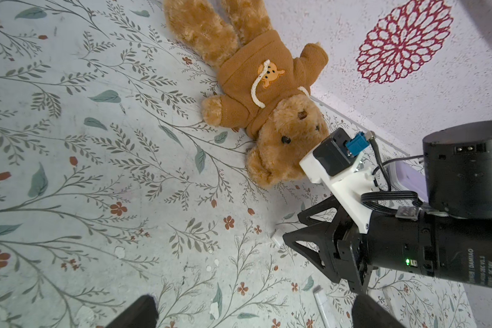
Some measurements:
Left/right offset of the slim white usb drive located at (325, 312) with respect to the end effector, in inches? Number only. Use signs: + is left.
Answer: -3.7
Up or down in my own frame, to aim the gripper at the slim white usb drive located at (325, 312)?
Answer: down
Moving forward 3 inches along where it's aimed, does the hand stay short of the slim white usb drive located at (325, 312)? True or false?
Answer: True
